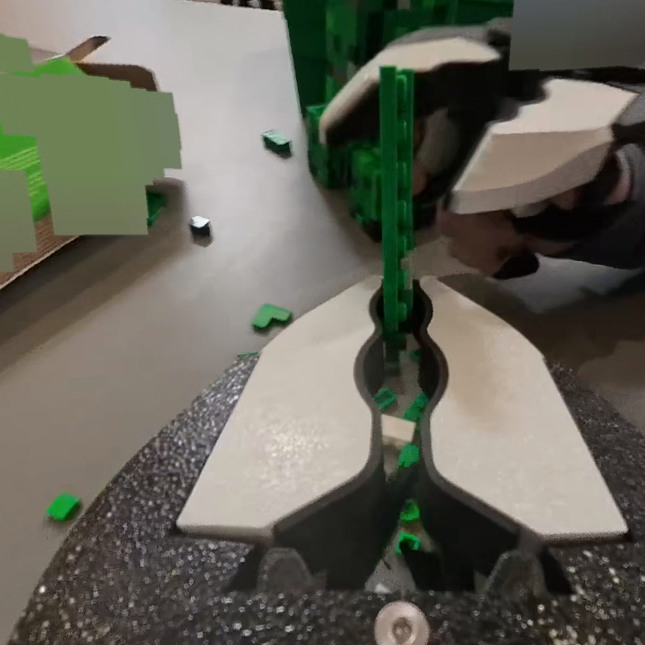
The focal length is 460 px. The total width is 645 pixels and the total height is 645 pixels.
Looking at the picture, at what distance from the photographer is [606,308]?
0.251m

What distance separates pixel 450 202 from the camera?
4.32 inches

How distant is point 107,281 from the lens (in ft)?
0.915

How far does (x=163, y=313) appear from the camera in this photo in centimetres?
26.1

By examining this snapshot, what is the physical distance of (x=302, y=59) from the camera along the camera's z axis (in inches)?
14.41

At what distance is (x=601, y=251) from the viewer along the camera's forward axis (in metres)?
0.229

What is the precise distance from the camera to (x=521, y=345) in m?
0.093

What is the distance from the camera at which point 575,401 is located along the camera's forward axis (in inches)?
3.08

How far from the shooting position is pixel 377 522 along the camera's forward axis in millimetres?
182
